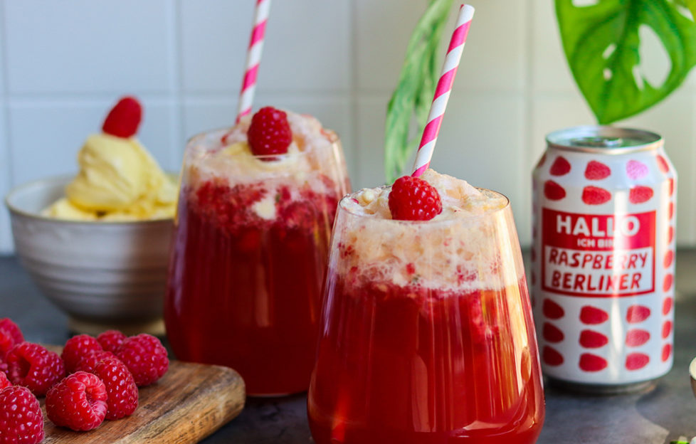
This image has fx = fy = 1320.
[request] From the camera, how far is the red raspberry drink at (254, 249)?
(1) 56.8 cm
(2) 30.1 cm
(3) 107.5 cm
(4) 15.9 cm
[reply] (1)
[request] From the camera, how far is the ceramic bowl?
(1) 64.6 cm
(2) 99.1 cm
[reply] (1)
[request] From the camera, how far is the surface at (107, 67)?
(1) 78.5 cm
(2) 152.0 cm
(3) 21.0 cm
(4) 40.6 cm
[reply] (1)
[request] From the camera, how far is the raspberry at (77, 402)?
(1) 51.4 cm
(2) 219.6 cm
(3) 106.2 cm
(4) 24.9 cm
[reply] (1)
[request] From the camera, how far is the vanilla ice cream scoop at (117, 176)?
(1) 121.3 cm
(2) 395.0 cm
(3) 218.9 cm
(4) 67.3 cm
[reply] (4)
[request] From the camera, how far is the pink and white striped straw at (443, 90)?
(1) 24.1 cm
(2) 51.3 cm
[reply] (2)
[request] Which is further off, the aluminum can at (603, 258) or the surface at (127, 284)?
(1) the surface at (127, 284)
(2) the aluminum can at (603, 258)
[reply] (1)
